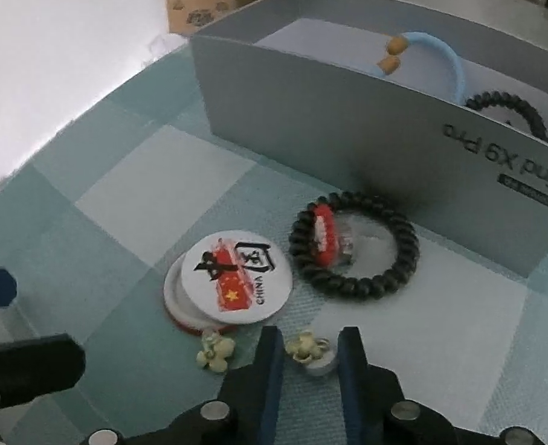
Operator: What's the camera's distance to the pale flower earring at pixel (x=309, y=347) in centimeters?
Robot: Roughly 11.5 cm.
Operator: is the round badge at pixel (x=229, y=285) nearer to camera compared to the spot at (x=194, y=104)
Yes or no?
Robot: Yes
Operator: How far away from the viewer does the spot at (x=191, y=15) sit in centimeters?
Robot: The spot at (x=191, y=15) sits about 88.5 cm away.
